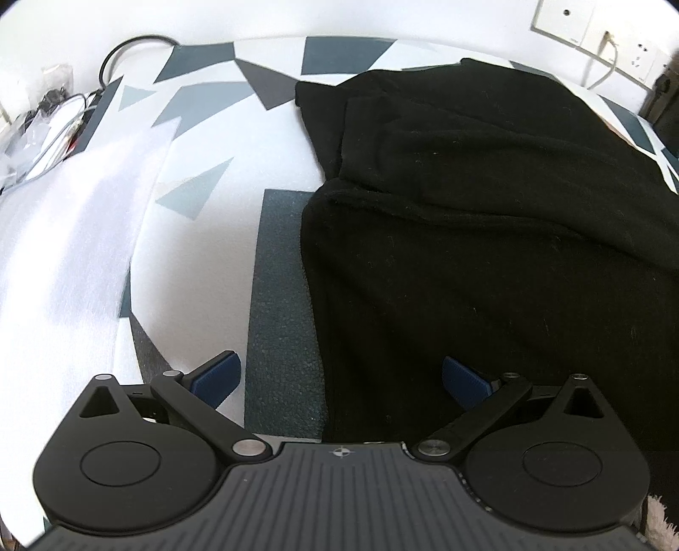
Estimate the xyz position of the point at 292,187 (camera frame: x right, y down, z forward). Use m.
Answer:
(-0.031, -0.057, 0.194)

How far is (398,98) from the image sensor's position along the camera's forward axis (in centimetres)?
20.1

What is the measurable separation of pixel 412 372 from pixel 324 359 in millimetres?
43

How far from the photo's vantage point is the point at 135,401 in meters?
0.077

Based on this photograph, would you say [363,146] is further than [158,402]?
Yes

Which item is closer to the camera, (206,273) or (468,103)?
(206,273)

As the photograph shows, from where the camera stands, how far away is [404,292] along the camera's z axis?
0.159 metres

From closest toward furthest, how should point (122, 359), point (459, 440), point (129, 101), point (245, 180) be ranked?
point (459, 440)
point (122, 359)
point (245, 180)
point (129, 101)

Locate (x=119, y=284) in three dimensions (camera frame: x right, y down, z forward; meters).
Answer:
(-0.141, 0.005, 0.164)

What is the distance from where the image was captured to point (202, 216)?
18.4cm

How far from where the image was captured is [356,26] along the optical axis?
29.5cm

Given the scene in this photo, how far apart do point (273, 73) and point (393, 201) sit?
0.205 metres

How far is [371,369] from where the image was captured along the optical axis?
144 mm

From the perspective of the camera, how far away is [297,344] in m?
0.152

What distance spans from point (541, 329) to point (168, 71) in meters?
0.446

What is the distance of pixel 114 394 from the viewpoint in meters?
0.070

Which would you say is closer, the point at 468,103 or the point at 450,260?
the point at 450,260

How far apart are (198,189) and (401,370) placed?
0.562 feet

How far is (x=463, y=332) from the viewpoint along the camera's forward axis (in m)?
0.151

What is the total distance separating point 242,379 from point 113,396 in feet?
0.258

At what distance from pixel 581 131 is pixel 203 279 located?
361mm

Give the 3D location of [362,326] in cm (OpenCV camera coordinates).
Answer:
(1.0, 2.4, 15.2)

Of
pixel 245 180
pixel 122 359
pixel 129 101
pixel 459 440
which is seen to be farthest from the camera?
pixel 129 101
